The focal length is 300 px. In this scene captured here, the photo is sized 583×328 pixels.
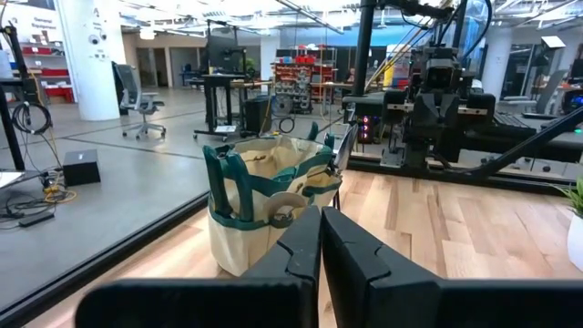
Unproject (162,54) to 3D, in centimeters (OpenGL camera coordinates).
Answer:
(-226.0, 193.3, -504.1)

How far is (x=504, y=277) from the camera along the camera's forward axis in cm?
38.6

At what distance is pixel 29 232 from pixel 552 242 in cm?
254.7

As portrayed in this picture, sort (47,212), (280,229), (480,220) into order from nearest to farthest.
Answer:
1. (280,229)
2. (480,220)
3. (47,212)

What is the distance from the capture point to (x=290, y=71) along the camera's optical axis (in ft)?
14.126

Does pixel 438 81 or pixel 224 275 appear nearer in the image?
pixel 224 275

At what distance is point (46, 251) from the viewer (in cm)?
170.6

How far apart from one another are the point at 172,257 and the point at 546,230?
0.607 meters

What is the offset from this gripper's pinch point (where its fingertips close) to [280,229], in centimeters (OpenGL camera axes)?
(-2.7, -5.5, -24.1)

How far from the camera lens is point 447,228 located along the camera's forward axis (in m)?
0.498

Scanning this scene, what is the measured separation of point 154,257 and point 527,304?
0.464 meters

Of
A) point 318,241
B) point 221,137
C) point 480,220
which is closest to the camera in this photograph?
point 318,241

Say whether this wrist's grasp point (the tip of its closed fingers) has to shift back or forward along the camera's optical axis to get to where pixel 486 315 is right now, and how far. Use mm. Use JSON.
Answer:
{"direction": "back", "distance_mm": 73}

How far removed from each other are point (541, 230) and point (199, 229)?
0.577 m

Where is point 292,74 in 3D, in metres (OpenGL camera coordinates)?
(-0.016, 1.348, -4.306)

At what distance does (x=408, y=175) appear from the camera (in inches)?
28.24

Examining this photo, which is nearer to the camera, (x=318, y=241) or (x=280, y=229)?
(x=318, y=241)

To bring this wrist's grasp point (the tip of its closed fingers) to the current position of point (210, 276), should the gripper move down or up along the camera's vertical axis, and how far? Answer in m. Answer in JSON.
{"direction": "down", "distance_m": 0.125}

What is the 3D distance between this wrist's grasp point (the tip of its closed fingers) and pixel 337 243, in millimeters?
29

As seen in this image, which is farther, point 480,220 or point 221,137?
point 221,137

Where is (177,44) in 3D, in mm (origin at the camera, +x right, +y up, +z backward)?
(-1975, 2070, -4957)

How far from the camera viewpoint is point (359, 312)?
0.065 metres

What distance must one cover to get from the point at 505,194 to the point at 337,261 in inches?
27.69

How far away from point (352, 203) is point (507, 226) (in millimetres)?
268

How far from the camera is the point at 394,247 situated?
44.2 cm

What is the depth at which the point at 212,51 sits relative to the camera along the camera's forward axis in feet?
13.517

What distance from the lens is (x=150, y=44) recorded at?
16.287 ft
